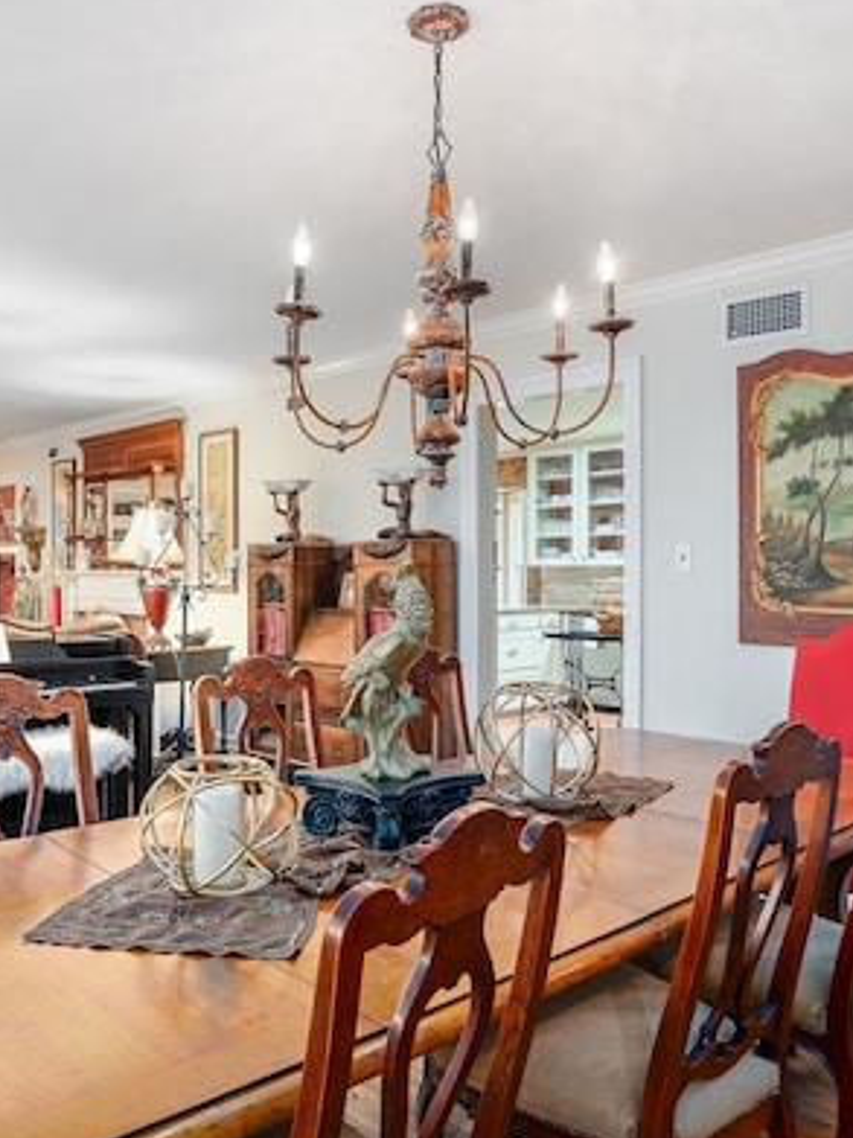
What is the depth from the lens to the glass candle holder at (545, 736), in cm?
212.5
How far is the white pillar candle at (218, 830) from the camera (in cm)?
145.3
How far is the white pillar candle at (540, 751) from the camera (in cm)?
210.4
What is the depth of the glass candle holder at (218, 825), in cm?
145.3
